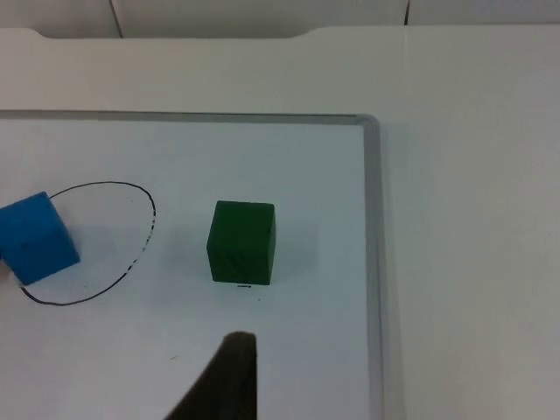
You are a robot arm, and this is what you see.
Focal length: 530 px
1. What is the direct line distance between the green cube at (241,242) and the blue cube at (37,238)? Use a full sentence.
The real-world distance between the green cube at (241,242) and the blue cube at (37,238) is approximately 16.5 centimetres.
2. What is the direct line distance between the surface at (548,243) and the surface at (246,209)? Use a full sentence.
The real-world distance between the surface at (548,243) and the surface at (246,209) is approximately 26.0 centimetres.
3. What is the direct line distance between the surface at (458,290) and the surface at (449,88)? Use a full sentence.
The real-world distance between the surface at (458,290) and the surface at (449,88) is approximately 27.6 centimetres.
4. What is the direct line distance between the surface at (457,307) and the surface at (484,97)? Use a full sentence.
The real-world distance between the surface at (457,307) and the surface at (484,97) is approximately 28.2 centimetres.
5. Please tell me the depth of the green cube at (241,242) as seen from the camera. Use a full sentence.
The green cube at (241,242) sits 41.2 centimetres from the camera.
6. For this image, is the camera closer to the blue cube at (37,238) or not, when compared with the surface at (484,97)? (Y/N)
Y
